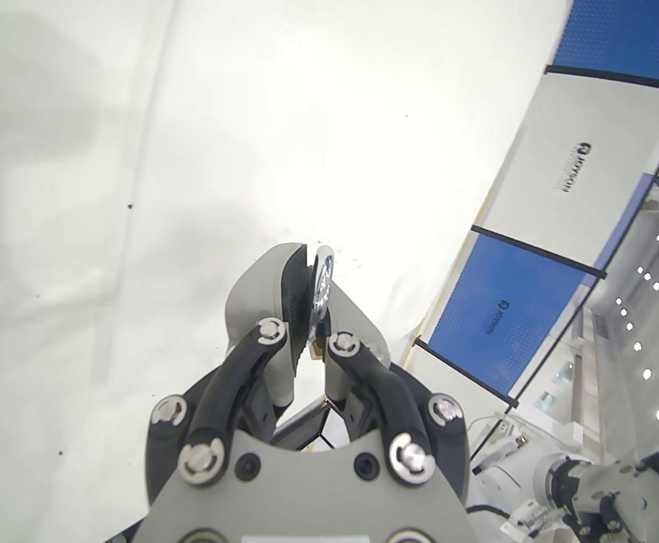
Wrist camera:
At what distance from the camera does pixel (495, 353) appear? 304.9 cm
Tell me the distance from the camera to pixel (165, 289). 14.2 cm
What's the depth to pixel (108, 404)? 15.0 cm
Check whether pixel (222, 199) lies at a greater depth than pixel (165, 379). Write 1 for yes and 0 for no. 0
What is the depth value of pixel (89, 176)? 9.7 cm
Report the point-to-point distance between pixel (108, 404) and pixel (165, 289). 8.0 cm
From this vantage point, how far off is pixel (454, 345)? 334.7 cm
